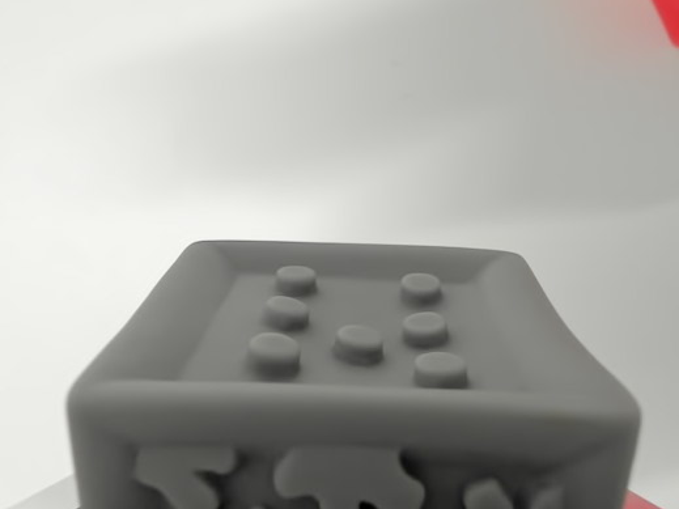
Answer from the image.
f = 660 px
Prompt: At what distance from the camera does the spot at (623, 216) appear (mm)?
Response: The z-distance from the camera to the spot at (623, 216) is 227 mm.

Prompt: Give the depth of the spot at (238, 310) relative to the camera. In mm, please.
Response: Measured from the camera, the spot at (238, 310) is 90 mm away.

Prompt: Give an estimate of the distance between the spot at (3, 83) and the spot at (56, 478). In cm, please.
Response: The spot at (3, 83) and the spot at (56, 478) sit about 15.0 cm from each other.

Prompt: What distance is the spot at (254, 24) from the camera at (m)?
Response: The camera sees the spot at (254, 24) at a depth of 0.214 m.

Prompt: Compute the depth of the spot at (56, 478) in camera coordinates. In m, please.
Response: Along the camera's viewing axis, the spot at (56, 478) is 0.263 m out.

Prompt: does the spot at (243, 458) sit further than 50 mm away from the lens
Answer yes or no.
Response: Yes.

